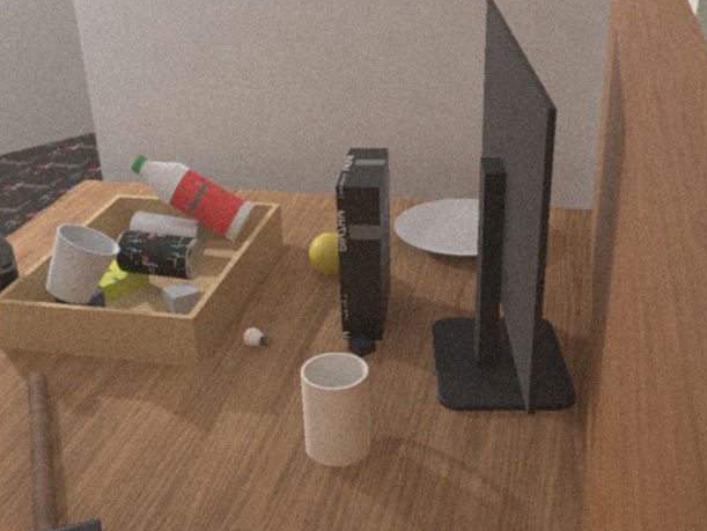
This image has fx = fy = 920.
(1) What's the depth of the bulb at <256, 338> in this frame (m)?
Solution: I'd say 1.27 meters.
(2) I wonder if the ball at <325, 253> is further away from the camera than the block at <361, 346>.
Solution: Yes
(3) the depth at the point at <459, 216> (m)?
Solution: The depth is 1.65 meters.
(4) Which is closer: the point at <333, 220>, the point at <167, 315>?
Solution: The point at <167, 315> is closer to the camera.
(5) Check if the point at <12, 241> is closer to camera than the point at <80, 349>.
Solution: No
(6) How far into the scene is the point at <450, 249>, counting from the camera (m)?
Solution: Looks like 1.54 meters.
